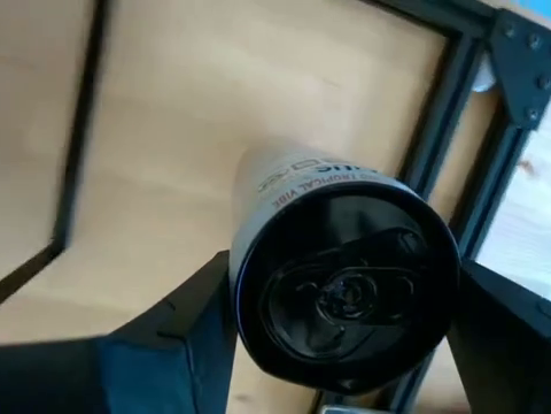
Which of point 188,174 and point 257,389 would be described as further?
point 257,389

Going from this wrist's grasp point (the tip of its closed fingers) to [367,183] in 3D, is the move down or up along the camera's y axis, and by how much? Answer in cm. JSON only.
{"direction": "up", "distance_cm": 2.3}

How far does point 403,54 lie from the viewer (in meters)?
0.239

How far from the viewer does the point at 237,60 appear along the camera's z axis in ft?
0.755

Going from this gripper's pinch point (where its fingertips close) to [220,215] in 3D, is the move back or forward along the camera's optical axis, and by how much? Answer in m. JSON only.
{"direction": "forward", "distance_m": 0.146}

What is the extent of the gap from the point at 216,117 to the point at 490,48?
176 millimetres

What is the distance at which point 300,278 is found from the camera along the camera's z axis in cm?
8.6

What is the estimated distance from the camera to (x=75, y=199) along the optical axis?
0.794 feet

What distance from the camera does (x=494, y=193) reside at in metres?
0.257

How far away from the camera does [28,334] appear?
26.1 cm

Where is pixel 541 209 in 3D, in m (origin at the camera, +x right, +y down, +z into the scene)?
(0.207, 0.002, 0.275)

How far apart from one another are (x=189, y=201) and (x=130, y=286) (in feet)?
0.236

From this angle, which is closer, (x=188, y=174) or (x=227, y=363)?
(x=227, y=363)

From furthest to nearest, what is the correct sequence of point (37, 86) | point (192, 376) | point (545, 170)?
point (545, 170), point (37, 86), point (192, 376)

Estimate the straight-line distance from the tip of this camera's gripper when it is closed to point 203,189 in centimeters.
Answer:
15.8

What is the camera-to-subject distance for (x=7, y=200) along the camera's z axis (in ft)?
0.780

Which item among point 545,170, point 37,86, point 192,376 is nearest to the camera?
point 192,376

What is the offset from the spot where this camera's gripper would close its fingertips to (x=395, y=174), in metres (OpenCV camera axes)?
(0.067, -0.042, 0.152)

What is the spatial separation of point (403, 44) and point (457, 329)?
0.673 ft

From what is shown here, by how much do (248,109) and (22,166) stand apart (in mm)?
139

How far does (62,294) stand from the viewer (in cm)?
25.7

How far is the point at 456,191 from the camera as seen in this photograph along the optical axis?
263mm

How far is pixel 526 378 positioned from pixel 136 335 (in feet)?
0.225

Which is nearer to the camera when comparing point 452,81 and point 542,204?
point 452,81

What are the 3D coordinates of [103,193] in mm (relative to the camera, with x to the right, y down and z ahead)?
(-107, -8, 243)

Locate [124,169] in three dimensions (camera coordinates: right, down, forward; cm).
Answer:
(-9.4, -2.3, 24.0)

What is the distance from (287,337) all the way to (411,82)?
213 mm
